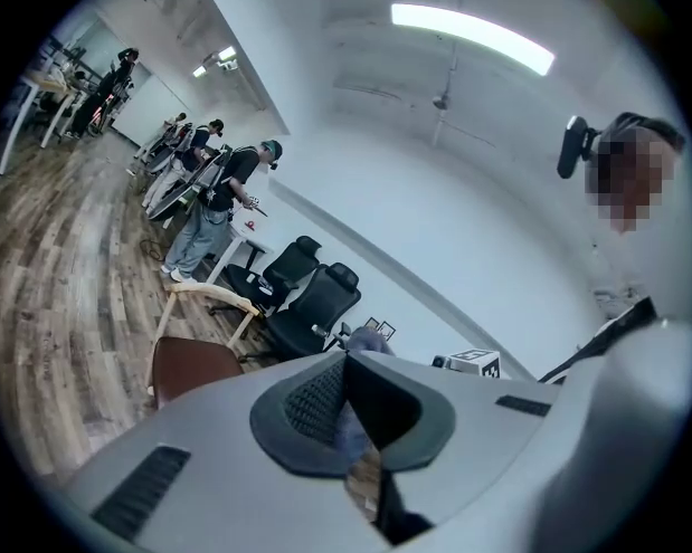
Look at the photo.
Estimate how far from the lens the spot at (x=391, y=160) is. Answer in a sentence.
=> The depth is 1.71 meters.
From this vantage point, how far off is the spot at (x=346, y=308)? Answer in a sentence.
=> The depth is 1.60 meters.
I'm trying to tell which is farther from the camera, the spot at (x=286, y=226) or the spot at (x=365, y=184). Answer in a sentence.
=> I think the spot at (x=286, y=226).
